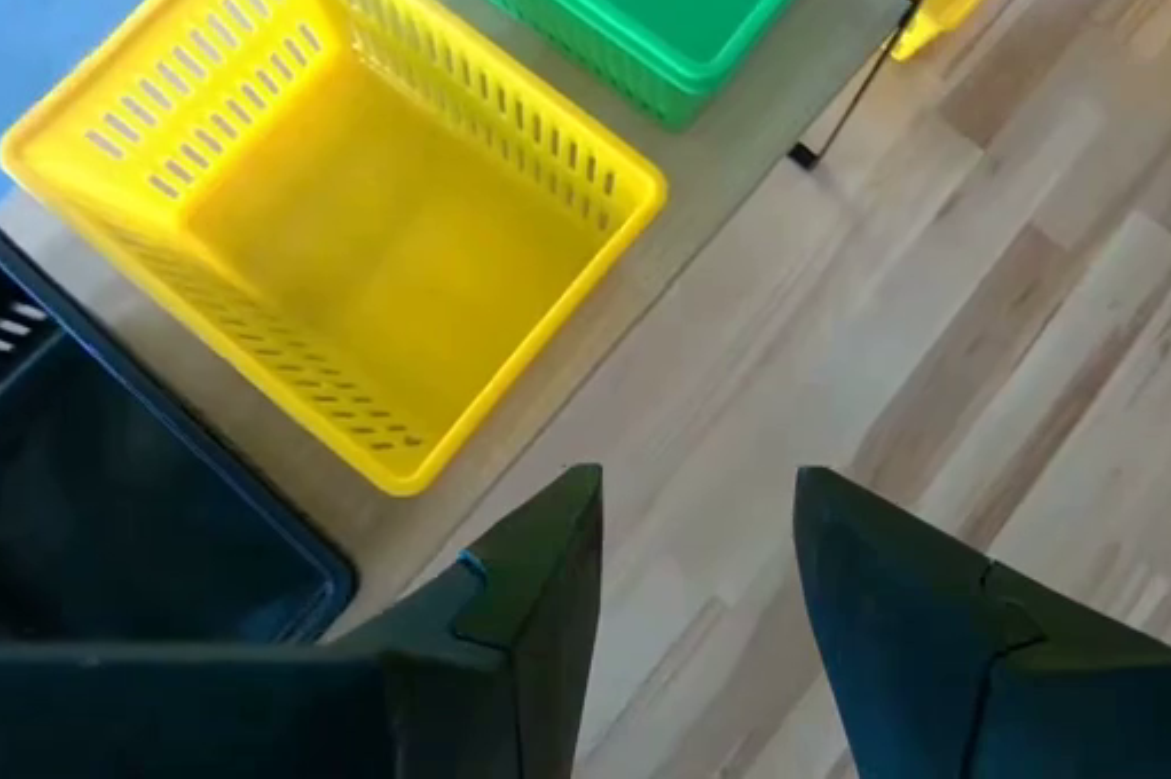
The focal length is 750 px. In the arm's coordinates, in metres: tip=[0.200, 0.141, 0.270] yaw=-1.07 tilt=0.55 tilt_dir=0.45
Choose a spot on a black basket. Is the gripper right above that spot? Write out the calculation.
Black basket: pixel (97, 528)
Where the gripper would land: (652, 521)
Gap right in the picture ≈ -0.183 m
Gap up in the picture ≈ -0.003 m
Picture right, in the arm's axes = (cos(yaw), sin(yaw)) = (cos(-1.07), sin(-1.07)) = (0.480, -0.877)
Picture up, in the arm's axes = (-sin(yaw), cos(yaw)) = (0.877, 0.480)
Move = gap right × picture right + gap up × picture up = -0.183 × (0.480, -0.877) + (-0.003) × (0.877, 0.480) = (-0.090, 0.159) m
New position = tip + move = (0.200, 0.141) + (-0.090, 0.159) = (0.110, 0.300) m
Distance to move = √((-0.090)² + 0.159²) = 0.183 m
Lined up (within 0.02 m)? 0.183 ≥ 0.02, so no
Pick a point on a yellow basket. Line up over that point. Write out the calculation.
Yellow basket: pixel (356, 195)
Where the gripper would land: (652, 521)
Gap right in the picture ≈ -0.109 m
Gap up in the picture ≈ 0.113 m
Picture right, in the arm's axes = (cos(yaw), sin(yaw)) = (cos(-1.07), sin(-1.07)) = (0.480, -0.877)
Picture up, in the arm's axes = (-sin(yaw), cos(yaw)) = (0.877, 0.480)
Move = gap right × picture right + gap up × picture up = -0.109 × (0.480, -0.877) + 0.113 × (0.877, 0.480) = (0.047, 0.150) m
New position = tip + move = (0.200, 0.141) + (0.047, 0.150) = (0.247, 0.291) m
Distance to move = √(0.047² + 0.150²) = 0.157 m
Lined up before moving (within 0.02 m)? 0.157 ≥ 0.02, so no
